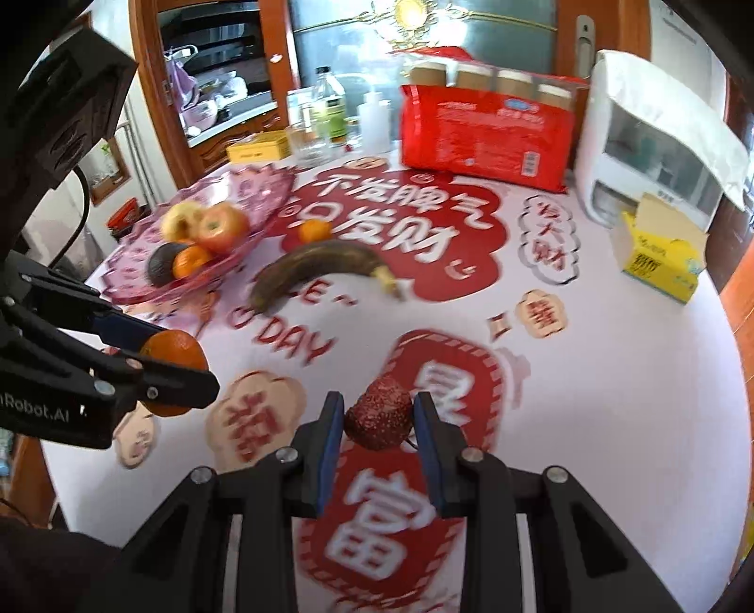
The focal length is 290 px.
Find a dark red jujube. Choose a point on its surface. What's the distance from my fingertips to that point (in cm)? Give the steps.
Where the fingertips would meet: pixel (380, 404), depth: about 12.9 cm
Dark red jujube: pixel (377, 418), depth: about 11.2 cm
Forward = object depth - fingertip depth = 11.2 - 12.9 = -1.7 cm
Right of the fingertips: about -0.1 cm
Down from the fingertips: about 0.1 cm
Total distance = sqrt(forward^2 + right^2 + down^2) = sqrt((-1.7)^2 + (-0.1)^2 + 0.1^2) = 1.7 cm
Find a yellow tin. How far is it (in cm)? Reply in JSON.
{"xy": [259, 149], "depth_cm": 53.2}
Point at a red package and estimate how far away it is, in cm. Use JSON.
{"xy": [486, 135], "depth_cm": 35.1}
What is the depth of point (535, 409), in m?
0.188
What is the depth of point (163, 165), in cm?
95.3
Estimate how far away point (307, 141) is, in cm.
45.5
